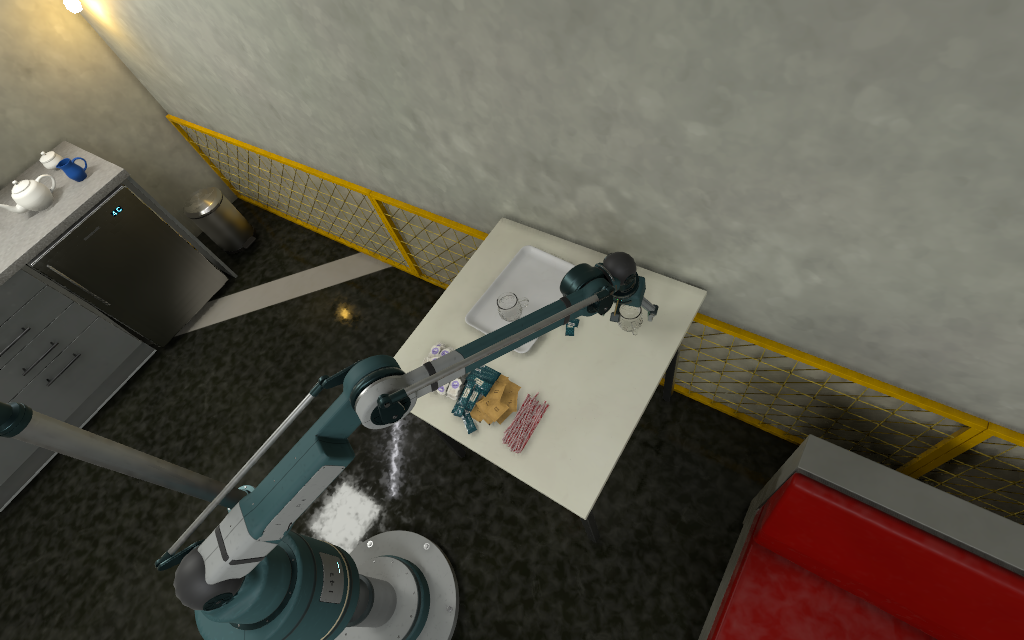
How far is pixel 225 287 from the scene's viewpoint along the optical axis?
127.98 inches

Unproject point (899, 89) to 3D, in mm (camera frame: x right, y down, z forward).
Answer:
(683, -407, 911)

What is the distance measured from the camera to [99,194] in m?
2.461

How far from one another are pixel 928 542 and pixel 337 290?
9.234 feet

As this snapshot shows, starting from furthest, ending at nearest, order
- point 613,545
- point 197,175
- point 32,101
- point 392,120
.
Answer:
1. point 197,175
2. point 32,101
3. point 613,545
4. point 392,120

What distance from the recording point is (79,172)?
2.488 metres

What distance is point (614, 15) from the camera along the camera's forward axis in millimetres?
1087

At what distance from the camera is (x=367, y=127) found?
1.998 meters

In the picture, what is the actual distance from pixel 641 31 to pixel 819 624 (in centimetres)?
161.4

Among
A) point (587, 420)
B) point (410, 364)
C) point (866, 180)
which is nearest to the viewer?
point (866, 180)

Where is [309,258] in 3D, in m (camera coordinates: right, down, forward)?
(-1.271, -0.386, 3.240)

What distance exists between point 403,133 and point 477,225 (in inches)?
18.26

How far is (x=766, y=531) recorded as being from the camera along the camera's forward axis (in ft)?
4.865

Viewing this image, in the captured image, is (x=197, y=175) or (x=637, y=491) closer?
(x=637, y=491)

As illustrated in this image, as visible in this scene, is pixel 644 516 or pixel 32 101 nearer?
pixel 644 516

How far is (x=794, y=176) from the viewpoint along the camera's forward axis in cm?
116.2

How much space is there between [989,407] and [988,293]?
1.559ft

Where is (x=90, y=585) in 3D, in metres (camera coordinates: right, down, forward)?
(-1.959, 1.234, 2.399)

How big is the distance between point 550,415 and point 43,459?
2964mm

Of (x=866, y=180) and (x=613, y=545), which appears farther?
(x=613, y=545)

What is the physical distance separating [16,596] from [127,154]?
235.8 centimetres

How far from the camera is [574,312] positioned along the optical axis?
4.016 ft

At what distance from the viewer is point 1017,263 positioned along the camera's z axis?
41.17 inches
